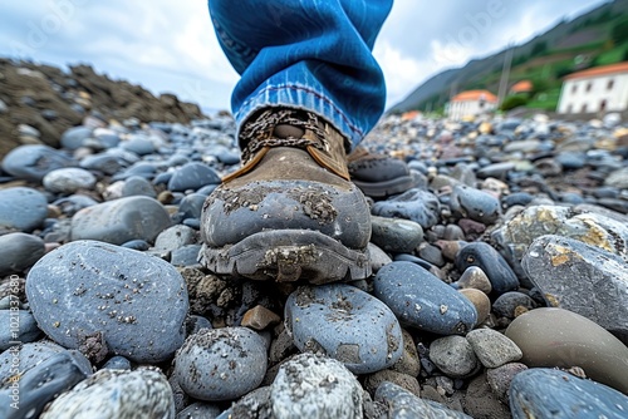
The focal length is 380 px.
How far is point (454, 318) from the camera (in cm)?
27.6
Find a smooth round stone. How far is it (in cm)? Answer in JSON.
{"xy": [109, 300], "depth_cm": 25.2}
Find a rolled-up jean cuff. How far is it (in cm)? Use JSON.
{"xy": [299, 103], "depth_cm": 41.2}
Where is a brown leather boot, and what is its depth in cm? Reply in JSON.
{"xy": [288, 206], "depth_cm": 27.6}
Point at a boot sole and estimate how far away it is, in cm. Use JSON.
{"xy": [289, 257], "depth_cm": 24.8}
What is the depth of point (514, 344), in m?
0.264
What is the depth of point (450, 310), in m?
0.278
